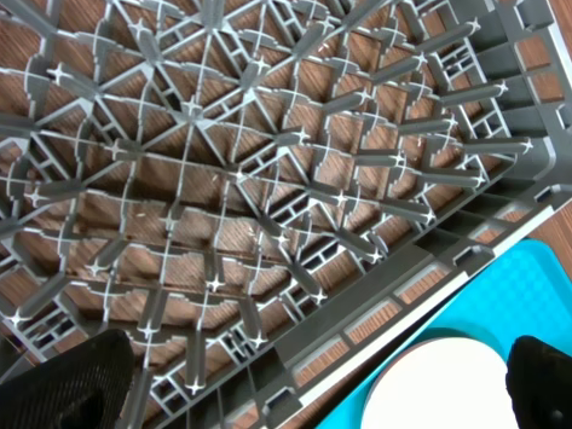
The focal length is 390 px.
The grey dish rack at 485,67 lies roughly 14.6 in from the fingertips.
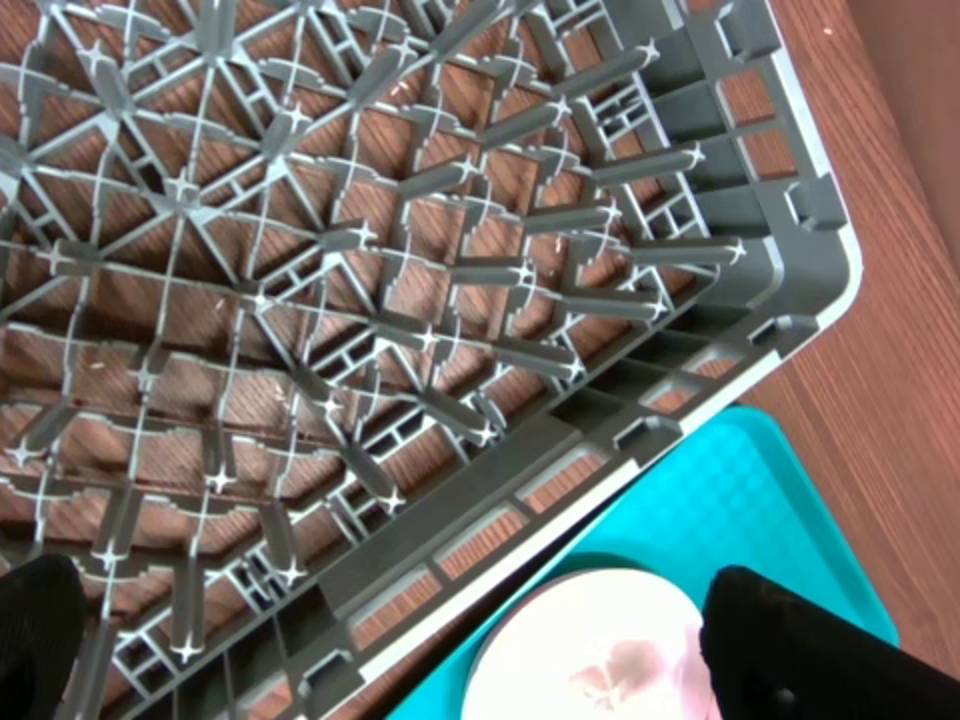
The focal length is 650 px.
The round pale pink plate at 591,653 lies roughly 14.9 in from the fingertips.
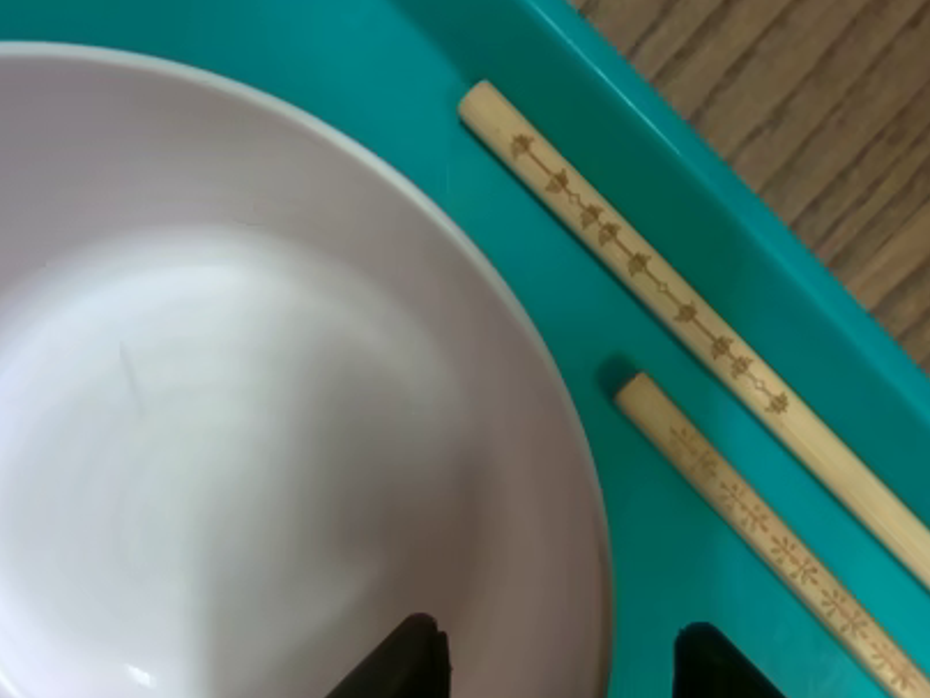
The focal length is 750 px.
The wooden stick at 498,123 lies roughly 3.2 in from the fingertips.
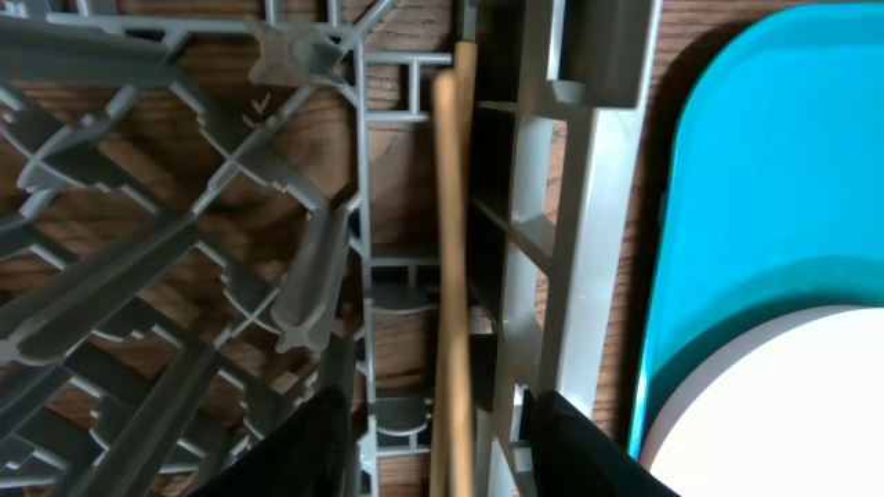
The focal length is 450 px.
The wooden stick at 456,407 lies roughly 2.1 in from the fingertips.
